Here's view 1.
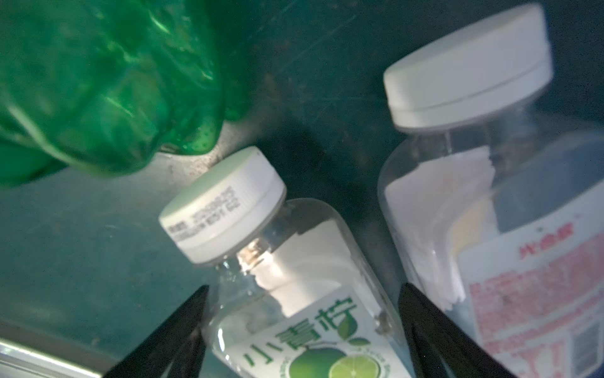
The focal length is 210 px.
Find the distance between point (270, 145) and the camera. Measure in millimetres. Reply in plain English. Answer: About 95 millimetres from the camera.
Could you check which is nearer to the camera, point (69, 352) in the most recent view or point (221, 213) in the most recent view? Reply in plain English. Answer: Point (221, 213) in the most recent view is closest.
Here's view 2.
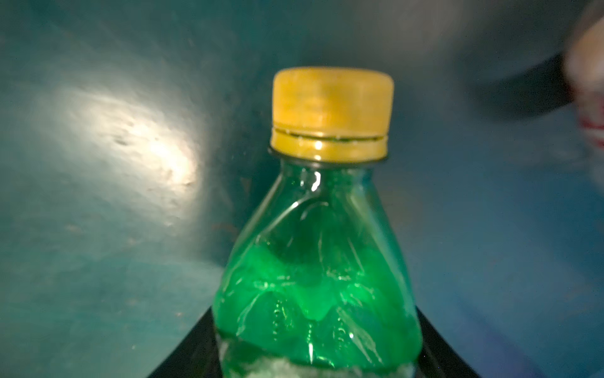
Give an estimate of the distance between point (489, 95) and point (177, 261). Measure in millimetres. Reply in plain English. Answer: About 157 millimetres, straight-line.
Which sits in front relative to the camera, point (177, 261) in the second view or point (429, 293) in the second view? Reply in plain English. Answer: It looks like point (177, 261) in the second view is nearer.
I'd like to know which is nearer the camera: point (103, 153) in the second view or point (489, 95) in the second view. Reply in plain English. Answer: Point (103, 153) in the second view sits closer.
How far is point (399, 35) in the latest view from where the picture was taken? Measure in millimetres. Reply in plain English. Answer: Its depth is about 77 millimetres.
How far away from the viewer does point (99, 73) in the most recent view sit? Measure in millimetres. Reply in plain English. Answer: Around 64 millimetres.
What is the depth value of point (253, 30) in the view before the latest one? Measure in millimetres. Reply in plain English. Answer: 80 millimetres from the camera.
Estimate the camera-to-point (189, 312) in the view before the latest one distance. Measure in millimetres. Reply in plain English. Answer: That's 80 millimetres.
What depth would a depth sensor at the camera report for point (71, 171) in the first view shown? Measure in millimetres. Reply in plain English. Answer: Estimated at 93 millimetres.
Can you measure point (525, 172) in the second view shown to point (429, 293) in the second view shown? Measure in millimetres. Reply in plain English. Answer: Roughly 93 millimetres in a straight line.
